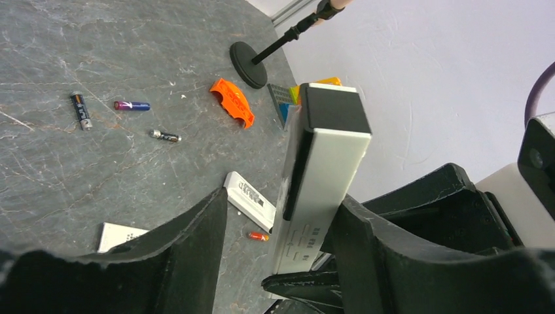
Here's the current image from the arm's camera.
Robot, is the orange-red battery at <255, 235> under 6 inches from your finger tips? (yes/no)
Answer: No.
does the dark battery at <76, 96> fall within 18 inches of gripper tips
(yes/no)
Answer: Yes.
